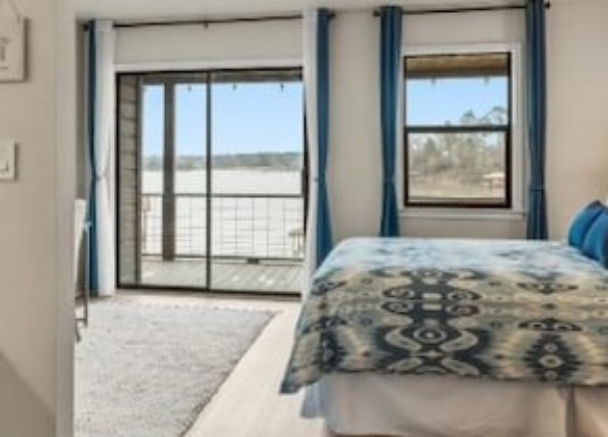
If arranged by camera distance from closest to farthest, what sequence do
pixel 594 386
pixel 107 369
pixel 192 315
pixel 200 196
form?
pixel 594 386, pixel 107 369, pixel 192 315, pixel 200 196

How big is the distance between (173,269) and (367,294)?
3756 millimetres

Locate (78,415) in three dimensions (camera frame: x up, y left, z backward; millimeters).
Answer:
(-935, 1081, -3493)

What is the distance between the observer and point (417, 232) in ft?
21.0

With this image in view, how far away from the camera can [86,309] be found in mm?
5285

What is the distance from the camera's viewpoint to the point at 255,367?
451 centimetres

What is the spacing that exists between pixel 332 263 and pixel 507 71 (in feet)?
10.5

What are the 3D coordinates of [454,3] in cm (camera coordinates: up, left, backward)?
(176, -121, -611)

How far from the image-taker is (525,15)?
242 inches

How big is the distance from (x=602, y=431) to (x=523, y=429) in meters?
0.30

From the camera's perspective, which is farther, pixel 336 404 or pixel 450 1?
pixel 450 1

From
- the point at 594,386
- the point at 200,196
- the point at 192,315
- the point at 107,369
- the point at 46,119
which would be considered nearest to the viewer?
the point at 46,119

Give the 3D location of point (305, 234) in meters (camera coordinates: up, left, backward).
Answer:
(-0.12, 0.01, -6.48)

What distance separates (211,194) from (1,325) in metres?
4.30

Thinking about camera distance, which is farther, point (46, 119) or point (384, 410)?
point (384, 410)

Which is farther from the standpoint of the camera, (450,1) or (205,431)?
(450,1)

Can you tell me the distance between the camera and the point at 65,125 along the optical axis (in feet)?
8.20

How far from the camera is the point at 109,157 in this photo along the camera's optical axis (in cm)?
651

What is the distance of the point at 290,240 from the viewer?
6.96 meters

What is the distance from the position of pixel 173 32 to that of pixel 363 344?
13.3 ft

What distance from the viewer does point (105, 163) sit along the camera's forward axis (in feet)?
21.2

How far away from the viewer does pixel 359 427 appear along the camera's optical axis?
3485 millimetres

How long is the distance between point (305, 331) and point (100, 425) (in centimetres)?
103
